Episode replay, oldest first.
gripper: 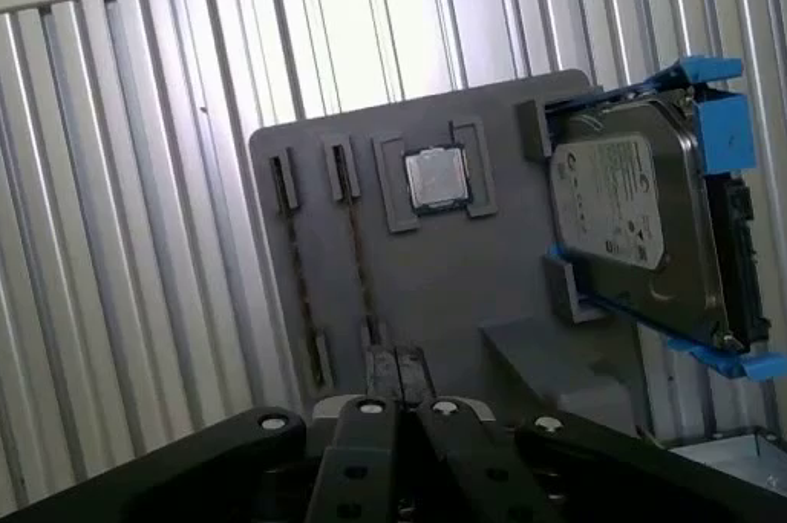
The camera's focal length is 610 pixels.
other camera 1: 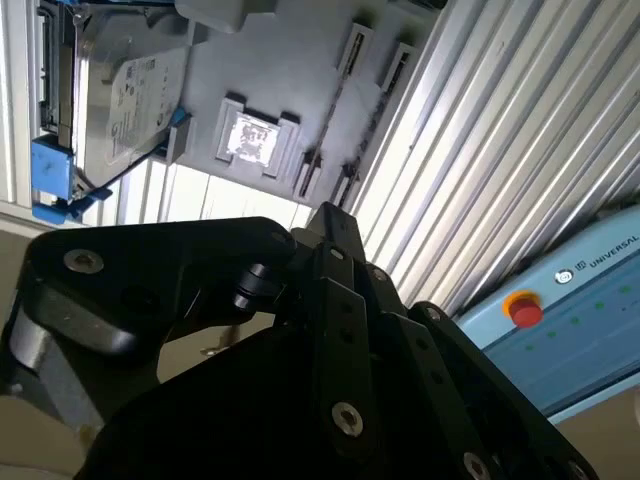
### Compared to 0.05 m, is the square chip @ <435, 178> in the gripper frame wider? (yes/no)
No.

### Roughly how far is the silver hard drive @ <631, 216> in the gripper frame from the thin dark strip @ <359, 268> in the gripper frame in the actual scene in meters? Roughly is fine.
About 0.16 m.

